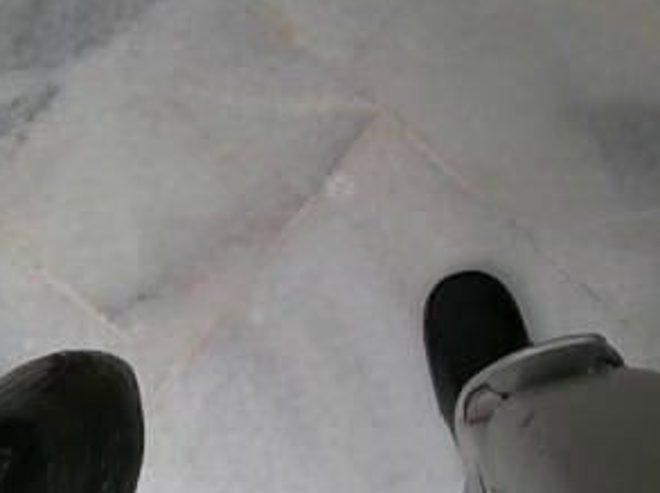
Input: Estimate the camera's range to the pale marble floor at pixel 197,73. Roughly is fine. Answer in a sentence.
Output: In camera coordinates, the pale marble floor at pixel 197,73 has a depth of 27 in.
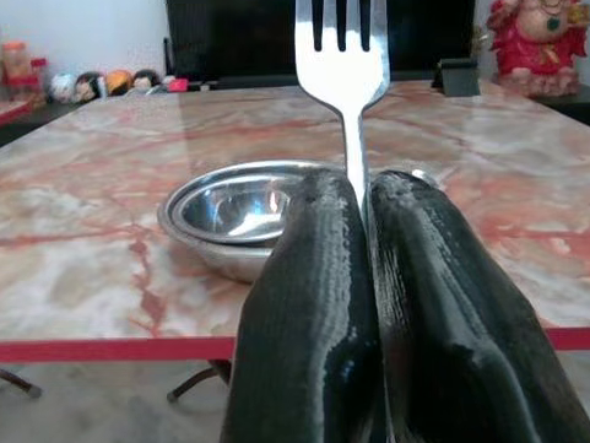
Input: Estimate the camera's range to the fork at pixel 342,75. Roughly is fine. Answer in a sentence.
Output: In camera coordinates, the fork at pixel 342,75 has a depth of 4 in.
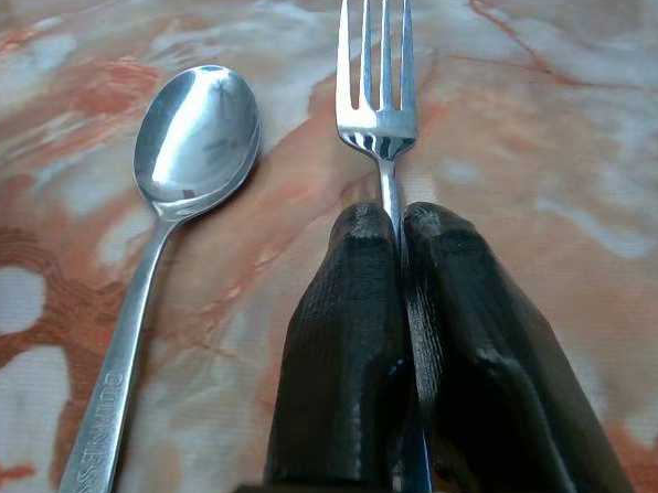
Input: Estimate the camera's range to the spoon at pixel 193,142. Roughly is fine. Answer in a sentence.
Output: In camera coordinates, the spoon at pixel 193,142 has a depth of 5 in.
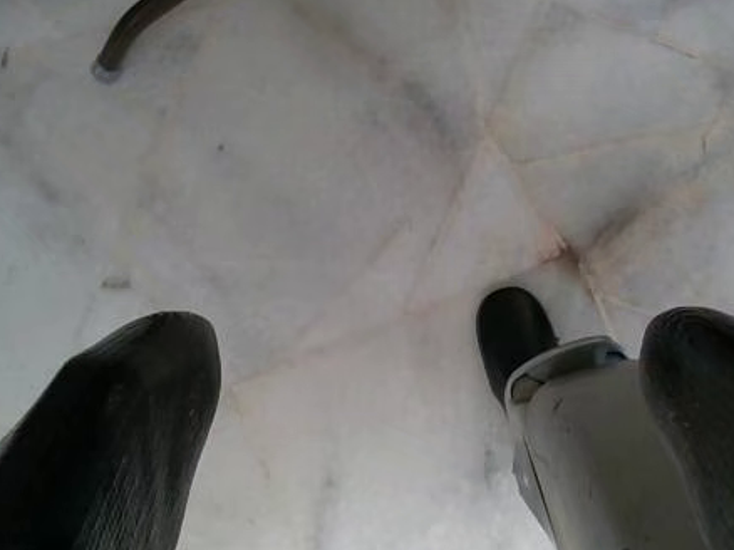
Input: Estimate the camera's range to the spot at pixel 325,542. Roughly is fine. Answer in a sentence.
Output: In camera coordinates, the spot at pixel 325,542 has a depth of 26 in.
